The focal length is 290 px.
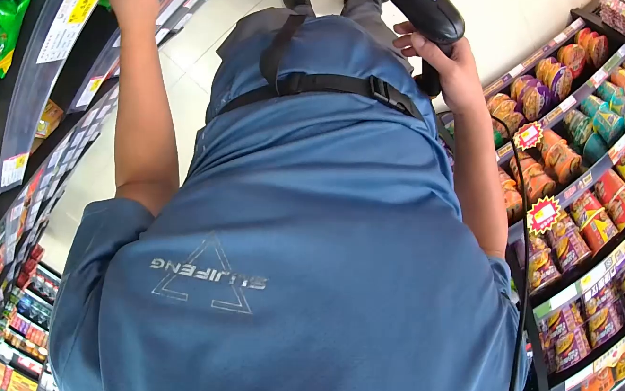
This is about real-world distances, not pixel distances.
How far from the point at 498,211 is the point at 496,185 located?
3.7cm

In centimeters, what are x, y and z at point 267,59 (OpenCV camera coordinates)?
(-4.3, -13.8, 27.2)

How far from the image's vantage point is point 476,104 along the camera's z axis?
0.984 feet

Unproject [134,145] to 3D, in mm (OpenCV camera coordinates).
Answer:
(-212, -56, 298)

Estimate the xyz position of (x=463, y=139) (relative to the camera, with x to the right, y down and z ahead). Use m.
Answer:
(0.202, -0.066, 0.342)

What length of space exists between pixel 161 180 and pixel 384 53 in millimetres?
307

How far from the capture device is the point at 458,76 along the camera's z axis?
285mm

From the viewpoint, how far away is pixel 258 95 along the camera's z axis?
290 millimetres

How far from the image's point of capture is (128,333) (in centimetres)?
13.5

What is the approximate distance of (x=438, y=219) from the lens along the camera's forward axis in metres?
0.236

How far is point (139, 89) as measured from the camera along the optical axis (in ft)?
0.928

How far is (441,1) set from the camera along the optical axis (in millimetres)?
250

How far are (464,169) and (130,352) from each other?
0.401 meters

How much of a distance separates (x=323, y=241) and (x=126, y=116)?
0.280 meters

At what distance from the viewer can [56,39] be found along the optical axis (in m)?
0.153

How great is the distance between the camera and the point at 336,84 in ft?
0.871
